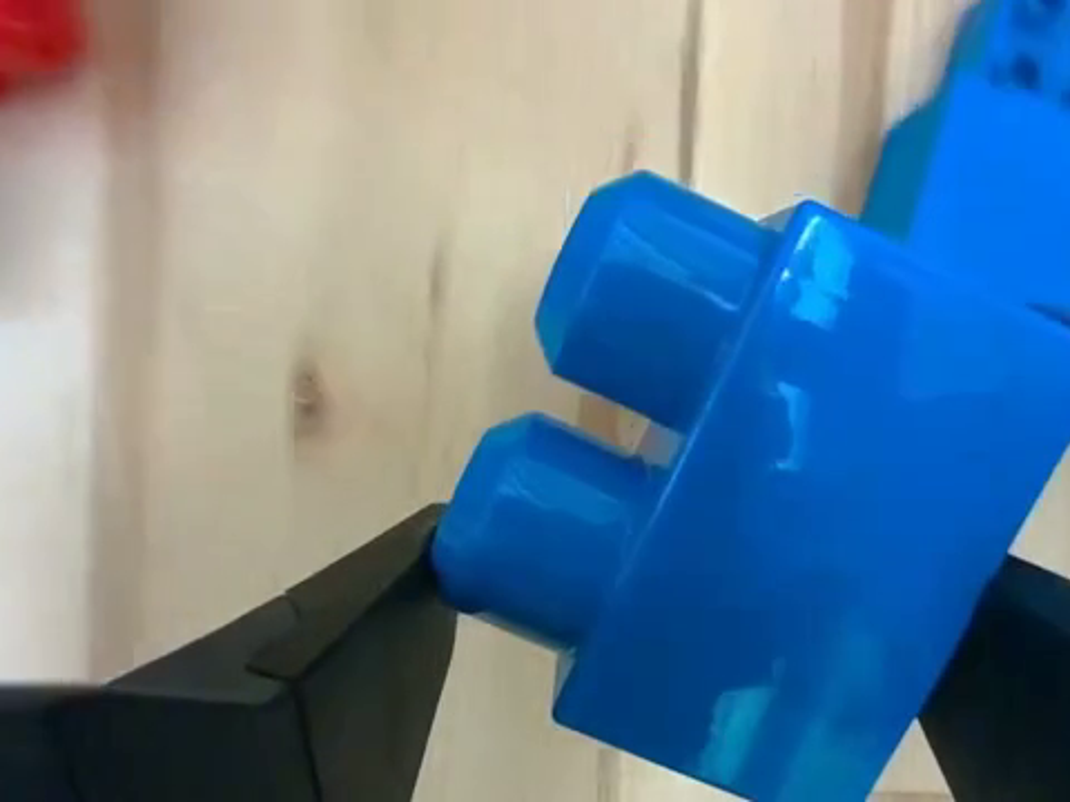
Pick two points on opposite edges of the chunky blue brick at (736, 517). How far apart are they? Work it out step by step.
Real span ≈ 6.1 cm
Endpoints: (624, 748), (875, 235)
Apparent span = √((875 − 624)² + (748 − 235)²) = 571 px
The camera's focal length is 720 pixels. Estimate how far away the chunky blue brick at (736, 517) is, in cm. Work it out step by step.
Depth = focal length × real span / apparent span = 720 × 6.1 / 571 = 7.7 cm
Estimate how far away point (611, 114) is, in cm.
16.2
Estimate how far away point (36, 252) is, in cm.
15.8
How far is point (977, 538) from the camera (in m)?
0.075
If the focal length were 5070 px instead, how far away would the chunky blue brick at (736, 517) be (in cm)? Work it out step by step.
Depth = focal length × real span / apparent span = 5070 × 6.1 / 571 = 54.2 cm
